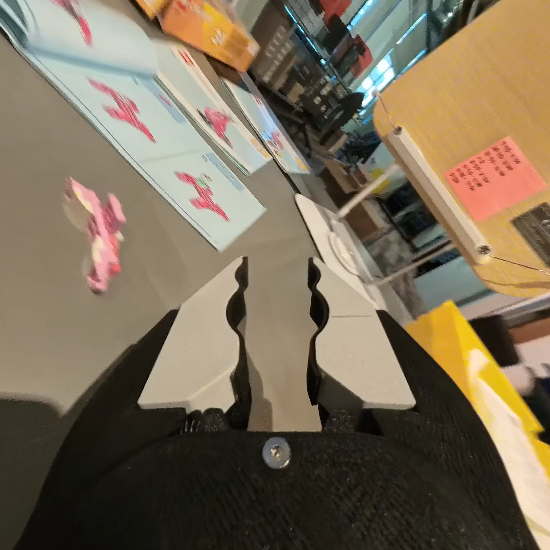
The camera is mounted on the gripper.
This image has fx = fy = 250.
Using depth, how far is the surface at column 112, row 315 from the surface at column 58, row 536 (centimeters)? ~11.0 cm
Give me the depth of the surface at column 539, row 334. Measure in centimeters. ~207.6 cm
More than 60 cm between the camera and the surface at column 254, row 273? No
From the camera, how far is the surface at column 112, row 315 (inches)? ~5.4 in
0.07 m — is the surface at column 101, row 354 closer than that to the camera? No
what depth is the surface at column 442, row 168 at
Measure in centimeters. ~32.9 cm
